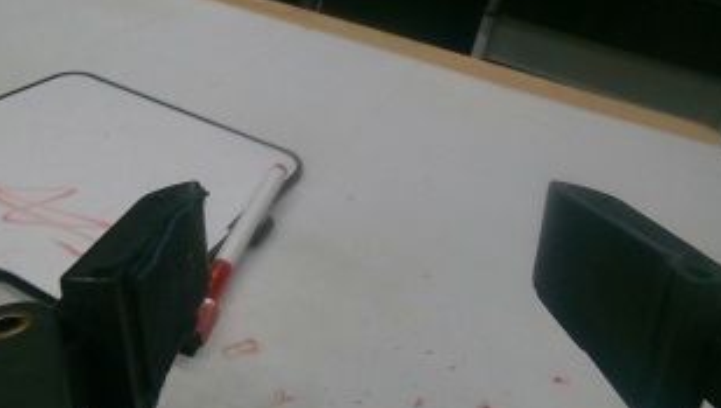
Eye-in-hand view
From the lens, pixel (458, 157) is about 35.6cm away.
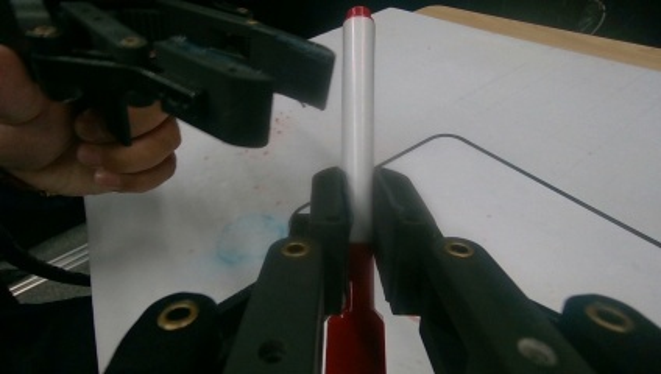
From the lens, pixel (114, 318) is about 20.4cm away.
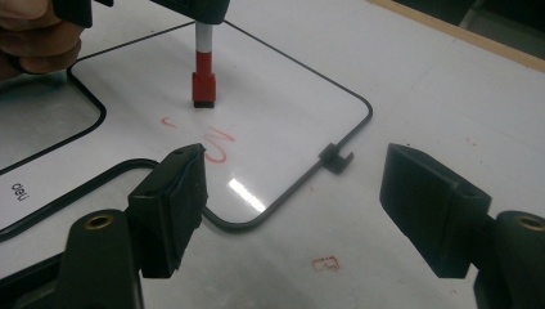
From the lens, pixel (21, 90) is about 20.2cm away.
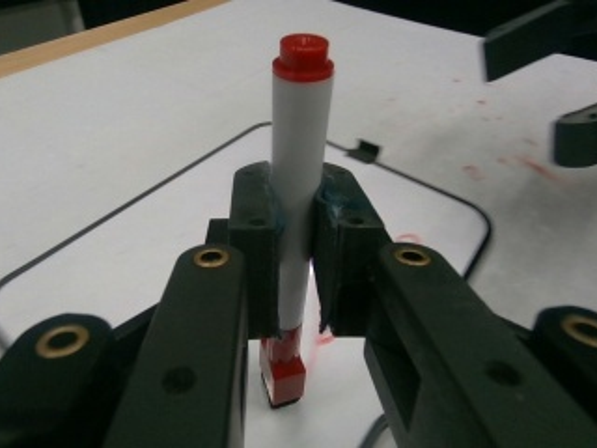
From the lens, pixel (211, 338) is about 5.6cm away.
